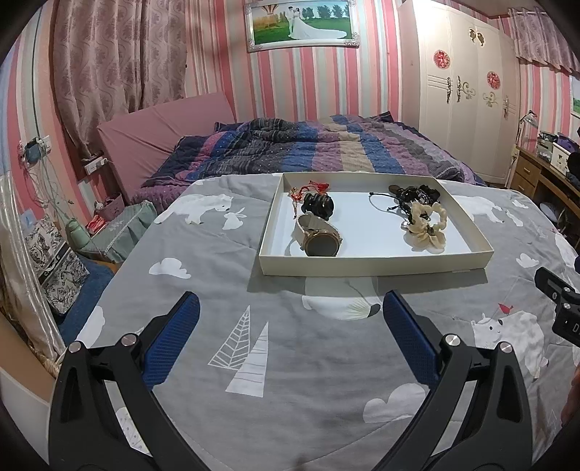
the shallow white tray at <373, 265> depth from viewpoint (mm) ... 243
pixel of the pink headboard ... <163, 134>
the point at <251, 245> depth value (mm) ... 318
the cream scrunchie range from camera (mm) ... 296
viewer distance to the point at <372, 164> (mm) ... 1087
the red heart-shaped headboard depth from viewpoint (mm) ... no red heart-shaped headboard in view
